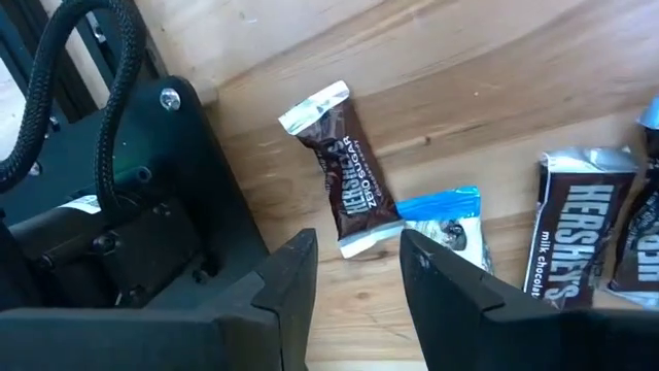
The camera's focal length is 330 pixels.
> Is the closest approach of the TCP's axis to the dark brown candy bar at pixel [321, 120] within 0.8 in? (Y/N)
N.
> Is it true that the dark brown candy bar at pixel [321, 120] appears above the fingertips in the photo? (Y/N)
Y.
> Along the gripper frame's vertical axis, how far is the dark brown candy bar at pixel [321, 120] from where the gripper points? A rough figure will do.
3 cm up.
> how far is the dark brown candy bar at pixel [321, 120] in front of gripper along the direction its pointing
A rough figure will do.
About 5 cm.
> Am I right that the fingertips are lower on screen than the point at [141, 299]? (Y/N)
N.
